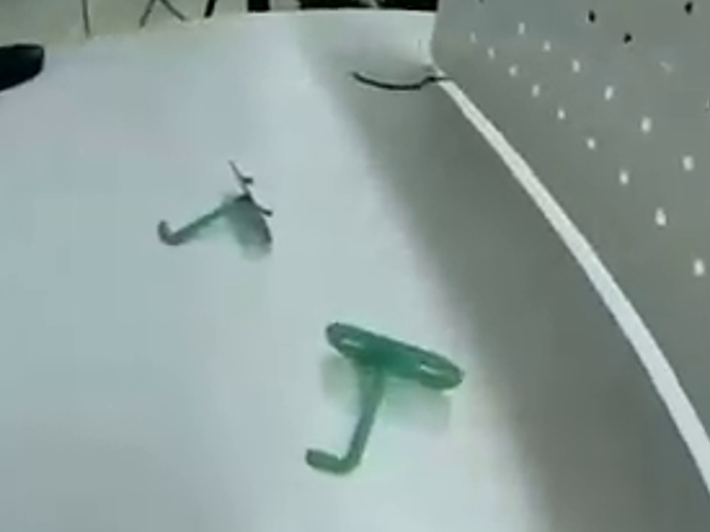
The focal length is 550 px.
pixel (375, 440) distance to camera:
16.0 cm.
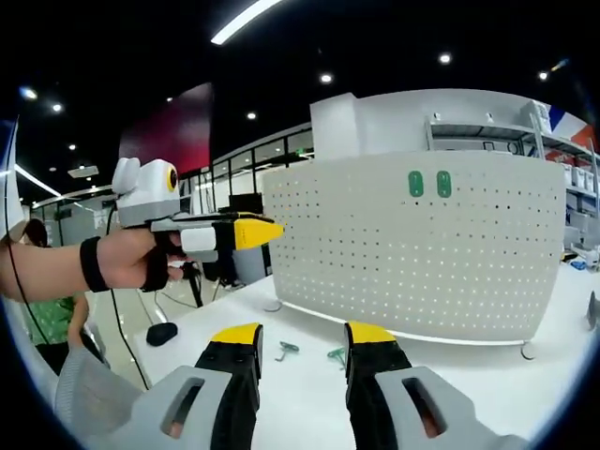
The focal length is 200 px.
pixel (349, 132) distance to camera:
243.2 cm.
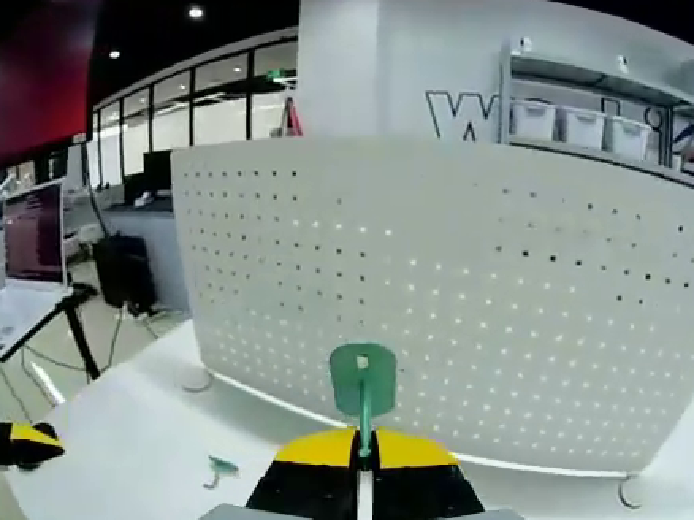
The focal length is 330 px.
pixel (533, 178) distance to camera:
24.3 cm.
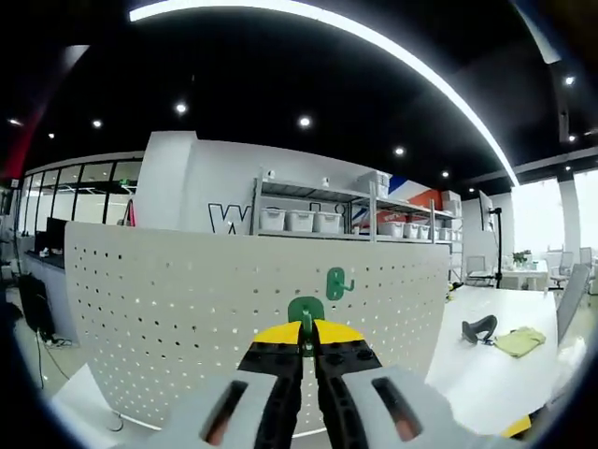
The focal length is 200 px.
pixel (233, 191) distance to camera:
252.4 cm.
